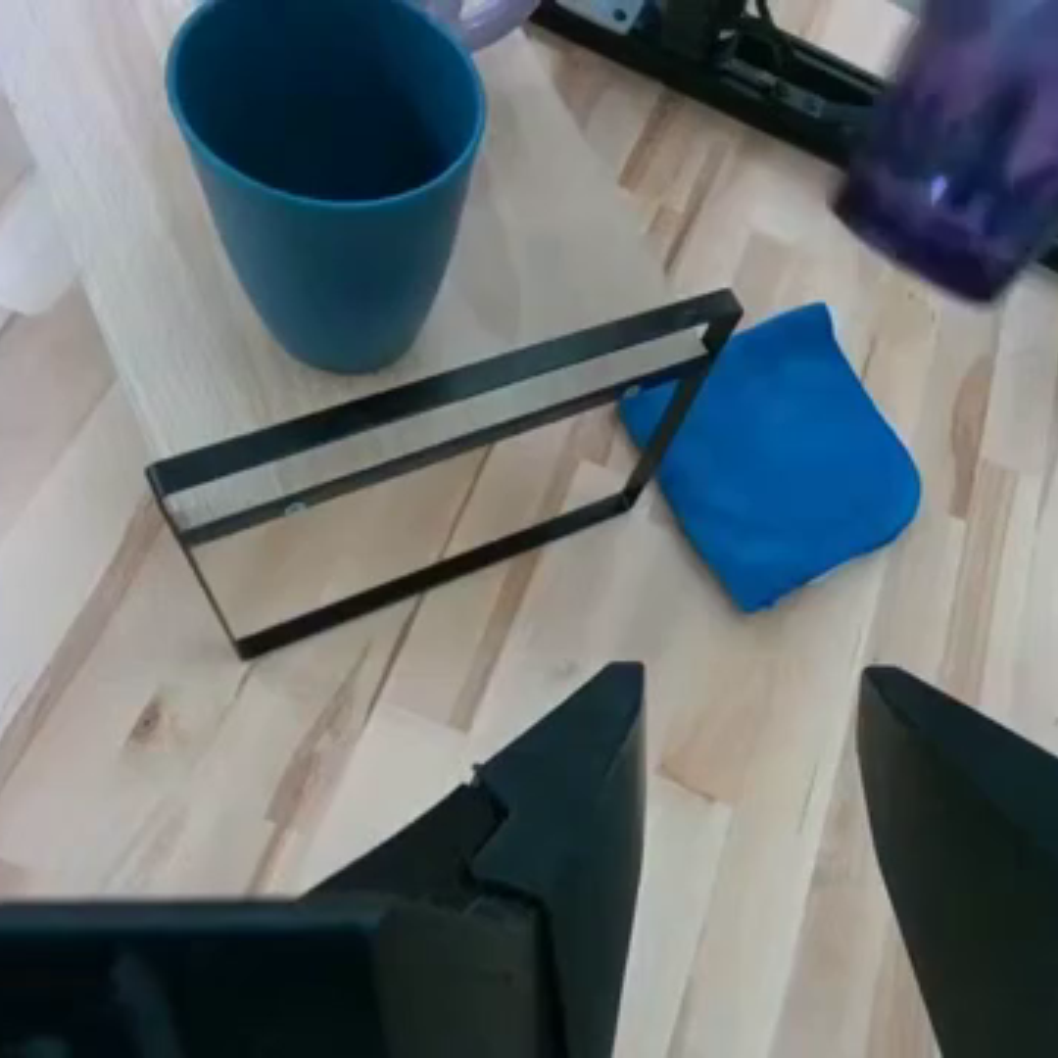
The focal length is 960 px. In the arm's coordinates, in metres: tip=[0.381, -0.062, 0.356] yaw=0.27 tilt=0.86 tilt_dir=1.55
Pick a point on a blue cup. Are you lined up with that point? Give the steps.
Blue cup: at (324, 89)
Where the gripper would land, going straight down: (439, 930)
Error right in the picture ≈ -0.080 m
Error up in the picture ≈ 0.212 m
Picture right, in the arm's axes = (cos(yaw), sin(yaw)) = (cos(0.27), sin(0.27)) = (0.964, 0.267)
Picture up, in the arm's axes = (-sin(yaw), cos(yaw)) = (-0.267, 0.964)
Move = error right · picture right + error up · picture up = -0.080 · (0.964, 0.267) + 0.212 · (-0.267, 0.964) = (-0.134, 0.183) m
New position = tip + move = (0.381, -0.062) + (-0.134, 0.183) = (0.247, 0.121) m
Distance to move = √((-0.134)² + 0.183²) = 0.227 m
Lined up (within 0.02 m)? 0.227 ≥ 0.02, so no
